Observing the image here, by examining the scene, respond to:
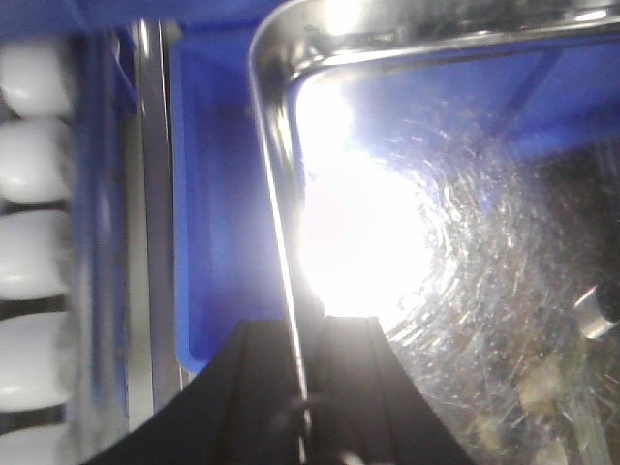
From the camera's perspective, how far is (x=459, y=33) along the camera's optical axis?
0.706 ft

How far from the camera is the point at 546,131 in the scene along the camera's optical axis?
22.6 centimetres

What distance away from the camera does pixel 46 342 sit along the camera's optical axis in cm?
17.9

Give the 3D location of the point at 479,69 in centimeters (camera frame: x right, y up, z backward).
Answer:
(8.2, 6.5, -22.0)

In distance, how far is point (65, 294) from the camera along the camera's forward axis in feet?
0.647

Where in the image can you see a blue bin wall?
[224, 194]

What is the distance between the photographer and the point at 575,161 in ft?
0.738

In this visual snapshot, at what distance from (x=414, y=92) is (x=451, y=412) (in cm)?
14.0

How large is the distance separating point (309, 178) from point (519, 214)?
9.5 centimetres

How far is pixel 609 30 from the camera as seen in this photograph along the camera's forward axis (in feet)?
0.699

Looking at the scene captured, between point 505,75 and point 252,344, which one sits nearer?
point 252,344

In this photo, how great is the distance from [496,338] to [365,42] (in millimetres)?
140

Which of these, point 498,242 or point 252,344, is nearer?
point 252,344

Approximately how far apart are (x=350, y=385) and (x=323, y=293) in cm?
11.4

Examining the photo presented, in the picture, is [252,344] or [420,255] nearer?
[252,344]

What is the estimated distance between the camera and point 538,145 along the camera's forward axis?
0.225m

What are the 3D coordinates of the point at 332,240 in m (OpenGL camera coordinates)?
(0.015, -0.013, -0.212)

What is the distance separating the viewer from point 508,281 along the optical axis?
8.18 inches
